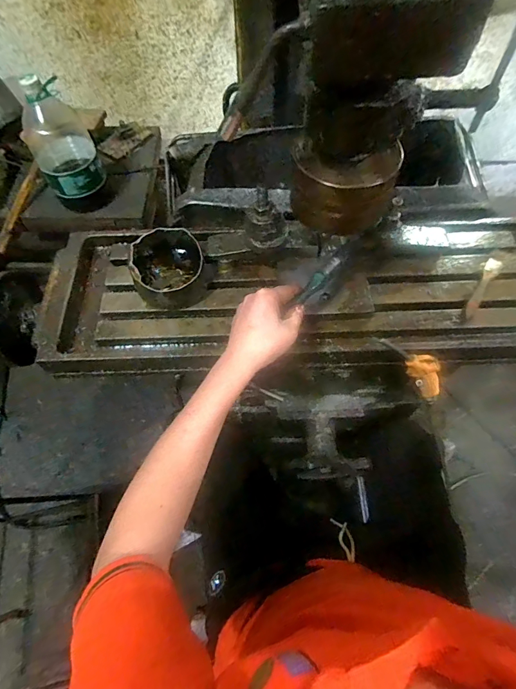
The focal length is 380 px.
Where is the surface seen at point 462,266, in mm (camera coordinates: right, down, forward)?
(321, -123, 592)

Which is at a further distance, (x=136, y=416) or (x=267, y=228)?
(x=136, y=416)

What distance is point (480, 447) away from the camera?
4.372 ft

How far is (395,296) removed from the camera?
56.2cm

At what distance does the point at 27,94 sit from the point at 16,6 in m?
0.558

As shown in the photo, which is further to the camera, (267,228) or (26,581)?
(26,581)

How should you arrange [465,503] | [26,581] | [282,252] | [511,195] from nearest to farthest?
[282,252] < [26,581] < [465,503] < [511,195]

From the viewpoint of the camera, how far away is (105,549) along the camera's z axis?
0.324 metres

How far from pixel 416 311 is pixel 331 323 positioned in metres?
0.129

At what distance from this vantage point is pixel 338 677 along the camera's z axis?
17.4 cm

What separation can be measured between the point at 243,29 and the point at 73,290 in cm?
51.5

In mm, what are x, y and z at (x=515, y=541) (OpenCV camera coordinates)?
(832, 637, 1220)

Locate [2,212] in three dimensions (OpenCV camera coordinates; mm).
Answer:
(-886, -458, 1308)

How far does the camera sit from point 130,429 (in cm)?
138.5

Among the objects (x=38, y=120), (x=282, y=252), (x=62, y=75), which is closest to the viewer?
(x=282, y=252)

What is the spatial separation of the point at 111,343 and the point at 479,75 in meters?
1.617

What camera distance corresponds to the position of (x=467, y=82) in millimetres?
1384

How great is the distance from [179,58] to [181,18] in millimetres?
126

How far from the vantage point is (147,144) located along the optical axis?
1.434 m

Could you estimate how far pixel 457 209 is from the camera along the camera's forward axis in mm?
646

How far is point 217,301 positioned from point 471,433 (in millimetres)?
1194

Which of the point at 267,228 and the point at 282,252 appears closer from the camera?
the point at 267,228

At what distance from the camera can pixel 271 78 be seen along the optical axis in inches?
26.13
